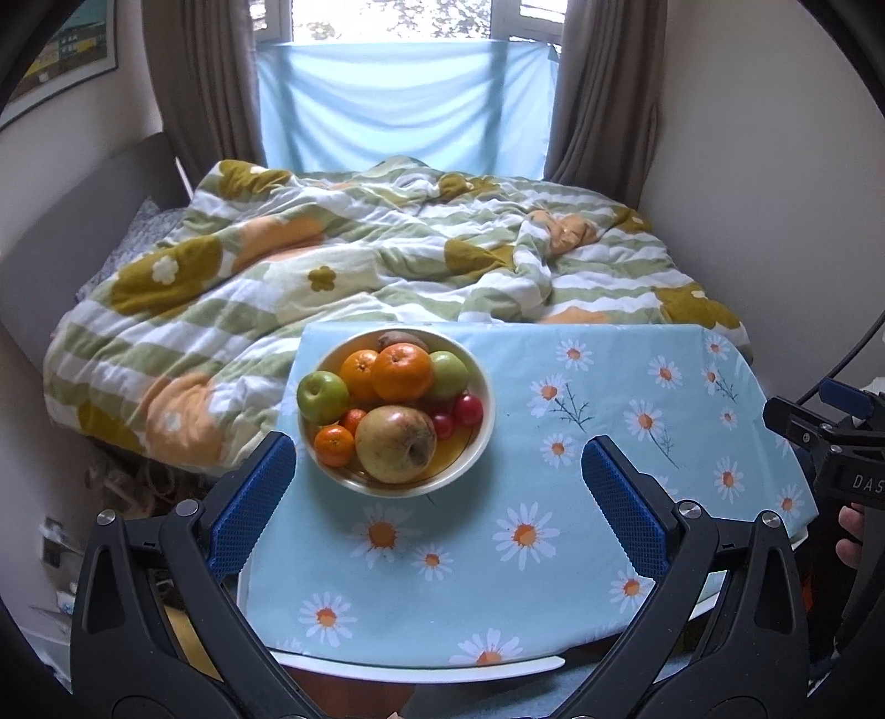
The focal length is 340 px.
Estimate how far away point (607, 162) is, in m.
1.259
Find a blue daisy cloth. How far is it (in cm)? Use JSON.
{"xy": [505, 565], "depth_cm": 25.6}
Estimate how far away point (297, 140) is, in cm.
127.4
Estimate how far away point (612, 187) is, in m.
1.336
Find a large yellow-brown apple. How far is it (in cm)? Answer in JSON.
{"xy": [394, 438], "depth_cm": 26.4}
